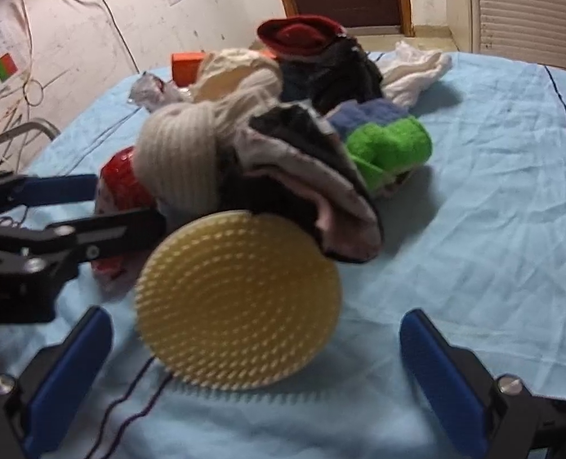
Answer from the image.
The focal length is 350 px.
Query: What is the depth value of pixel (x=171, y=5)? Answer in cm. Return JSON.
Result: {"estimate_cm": 142.0}
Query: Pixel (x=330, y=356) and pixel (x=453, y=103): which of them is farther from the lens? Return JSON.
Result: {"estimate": "pixel (x=453, y=103)"}
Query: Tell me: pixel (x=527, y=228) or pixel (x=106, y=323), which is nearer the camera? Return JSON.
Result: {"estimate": "pixel (x=106, y=323)"}
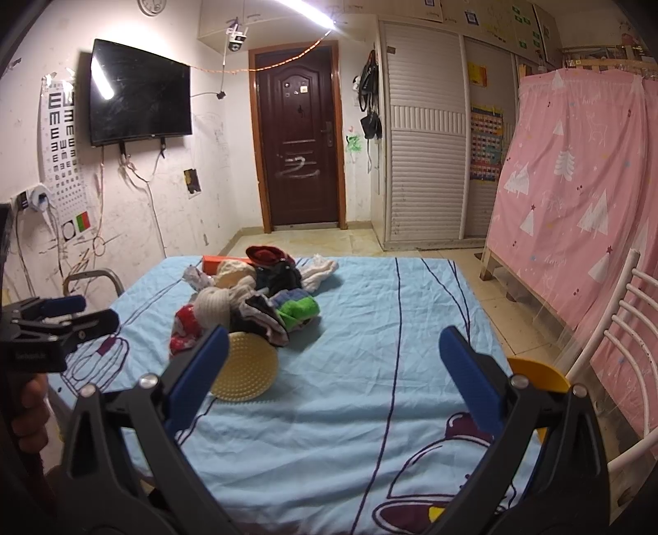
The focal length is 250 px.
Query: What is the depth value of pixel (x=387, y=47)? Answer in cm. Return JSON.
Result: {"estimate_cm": 142.1}
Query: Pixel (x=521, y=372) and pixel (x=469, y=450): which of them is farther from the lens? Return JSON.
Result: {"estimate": "pixel (x=521, y=372)"}
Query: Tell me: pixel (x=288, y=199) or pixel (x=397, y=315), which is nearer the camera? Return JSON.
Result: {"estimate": "pixel (x=397, y=315)"}
